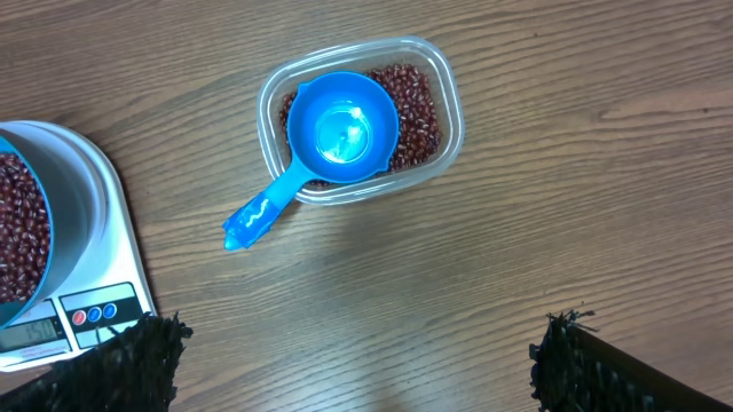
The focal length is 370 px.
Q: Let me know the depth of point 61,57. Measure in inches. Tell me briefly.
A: The photo places point 61,57 at a depth of 13.7 inches.
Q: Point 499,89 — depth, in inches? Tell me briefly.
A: The z-distance from the camera to point 499,89 is 14.6 inches.
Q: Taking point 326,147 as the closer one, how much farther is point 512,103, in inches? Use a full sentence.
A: Compared with point 326,147, point 512,103 is farther from the lens by 2.2 inches.
